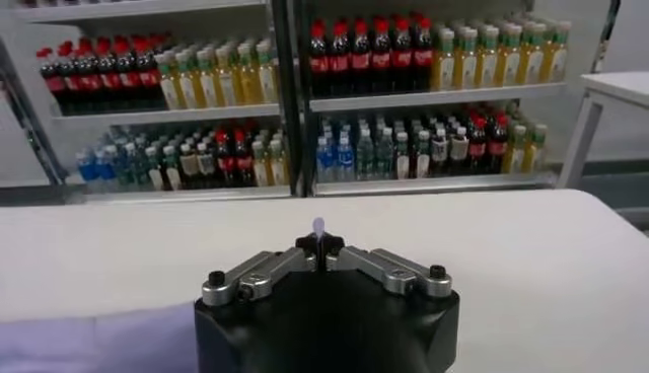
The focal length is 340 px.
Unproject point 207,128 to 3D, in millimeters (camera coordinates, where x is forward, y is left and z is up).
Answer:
(1465, 528, 272)

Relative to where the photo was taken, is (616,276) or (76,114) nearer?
(616,276)

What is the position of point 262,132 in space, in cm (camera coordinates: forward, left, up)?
(137.8, 27.1, 23.8)

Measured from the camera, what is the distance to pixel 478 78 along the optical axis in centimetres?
115.2

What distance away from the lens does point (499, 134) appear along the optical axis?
1215mm

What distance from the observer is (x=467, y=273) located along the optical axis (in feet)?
1.086

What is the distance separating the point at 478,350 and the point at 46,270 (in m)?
0.452

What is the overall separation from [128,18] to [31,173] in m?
1.370

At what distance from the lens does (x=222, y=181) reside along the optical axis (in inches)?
53.42

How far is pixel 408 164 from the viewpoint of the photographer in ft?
4.194

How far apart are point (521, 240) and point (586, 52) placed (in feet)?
3.359

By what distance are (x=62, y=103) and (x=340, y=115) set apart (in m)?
1.067

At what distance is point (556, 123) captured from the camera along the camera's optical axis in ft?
4.067

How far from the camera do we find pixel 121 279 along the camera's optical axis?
0.357 metres

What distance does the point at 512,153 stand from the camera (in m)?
1.238

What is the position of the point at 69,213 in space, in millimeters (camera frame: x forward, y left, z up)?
(479, 373, -33)

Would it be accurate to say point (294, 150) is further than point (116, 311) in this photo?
Yes

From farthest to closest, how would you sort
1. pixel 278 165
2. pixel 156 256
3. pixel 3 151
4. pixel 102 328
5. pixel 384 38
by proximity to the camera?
pixel 3 151
pixel 278 165
pixel 384 38
pixel 156 256
pixel 102 328

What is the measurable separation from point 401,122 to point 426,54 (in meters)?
0.287

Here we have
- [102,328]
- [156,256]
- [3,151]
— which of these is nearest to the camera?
[102,328]

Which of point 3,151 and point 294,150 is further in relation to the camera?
point 3,151

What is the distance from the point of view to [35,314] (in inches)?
12.64

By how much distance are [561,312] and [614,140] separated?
2175mm
